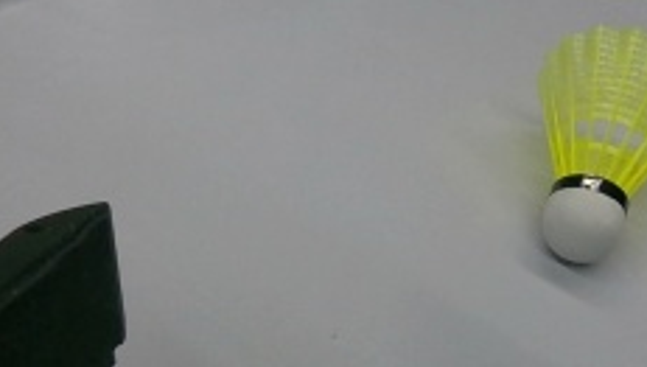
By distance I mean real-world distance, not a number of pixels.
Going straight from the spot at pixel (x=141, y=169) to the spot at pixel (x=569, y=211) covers 151 mm.
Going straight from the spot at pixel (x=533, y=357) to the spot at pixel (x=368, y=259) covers 60 mm.
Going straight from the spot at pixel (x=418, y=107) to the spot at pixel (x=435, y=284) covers 99 mm.
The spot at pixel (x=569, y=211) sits 195 mm from the camera.
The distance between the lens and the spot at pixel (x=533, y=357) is 178 mm.
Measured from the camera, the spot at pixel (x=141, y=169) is 226 mm away.
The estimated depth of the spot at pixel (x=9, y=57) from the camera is 273 mm.
